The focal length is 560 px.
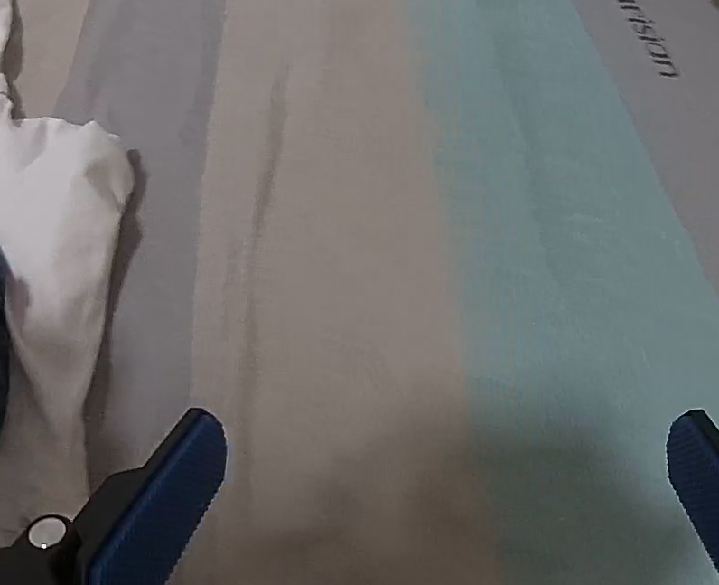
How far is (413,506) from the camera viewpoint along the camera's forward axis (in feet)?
0.721

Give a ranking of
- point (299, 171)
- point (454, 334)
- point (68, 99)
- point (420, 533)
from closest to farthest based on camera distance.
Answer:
point (420, 533), point (454, 334), point (299, 171), point (68, 99)

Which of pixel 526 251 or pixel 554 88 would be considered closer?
pixel 526 251

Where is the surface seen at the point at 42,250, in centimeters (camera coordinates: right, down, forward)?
(-17.6, -2.0, 27.4)

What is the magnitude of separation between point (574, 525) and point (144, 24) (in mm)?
453

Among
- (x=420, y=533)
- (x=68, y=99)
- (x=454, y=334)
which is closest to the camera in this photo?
(x=420, y=533)

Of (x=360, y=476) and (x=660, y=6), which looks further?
(x=660, y=6)

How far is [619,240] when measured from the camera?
0.886ft

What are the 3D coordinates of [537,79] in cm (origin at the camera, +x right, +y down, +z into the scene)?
(11.2, -13.8, 33.1)

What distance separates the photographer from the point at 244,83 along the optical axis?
0.354m

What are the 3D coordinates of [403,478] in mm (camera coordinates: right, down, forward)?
(17, 77, 226)

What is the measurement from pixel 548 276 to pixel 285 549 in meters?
0.176

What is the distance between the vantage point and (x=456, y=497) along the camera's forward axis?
8.65 inches

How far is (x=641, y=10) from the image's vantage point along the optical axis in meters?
0.361

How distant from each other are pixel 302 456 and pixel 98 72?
331 mm

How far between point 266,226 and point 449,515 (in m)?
0.171

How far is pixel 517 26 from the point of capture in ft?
1.172

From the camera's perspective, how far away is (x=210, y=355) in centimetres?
26.4

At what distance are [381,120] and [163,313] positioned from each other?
0.546 feet

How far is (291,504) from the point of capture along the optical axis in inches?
8.85

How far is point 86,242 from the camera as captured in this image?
0.271 metres

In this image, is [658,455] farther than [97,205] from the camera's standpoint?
No

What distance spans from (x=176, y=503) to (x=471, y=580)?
15.3 cm
